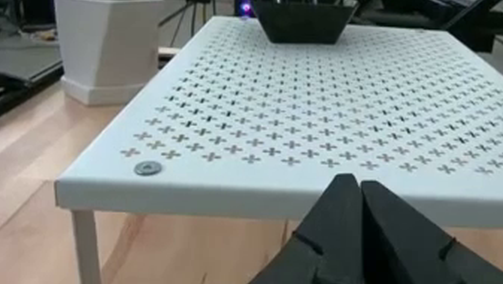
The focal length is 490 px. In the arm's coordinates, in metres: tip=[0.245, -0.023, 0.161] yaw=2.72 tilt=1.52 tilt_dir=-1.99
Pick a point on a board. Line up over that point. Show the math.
Board: pixel (360, 97)
Where the gripper would land: below the picture
Error right in the picture ~ 0.015 m
Error up in the picture ~ 0.170 m
Picture right, in the arm's axes = (cos(yaw), sin(yaw)) = (cos(2.72), sin(2.72)) = (-0.912, 0.409)
Picture up, in the arm's axes = (-sin(yaw), cos(yaw)) = (-0.409, -0.912)
Move = error right * picture right + error up * picture up = 0.015 * (-0.912, 0.409) + 0.170 * (-0.409, -0.912) = (-0.083, -0.149) m
Goal = tip + move = (0.245, -0.023) + (-0.083, -0.149) = (0.162, -0.172) m
Length of the move = sqrt((-0.083)**2 + (-0.149)**2) = 0.171 m
Lined up already (within 0.02 m)? 0.171 >= 0.02, so no
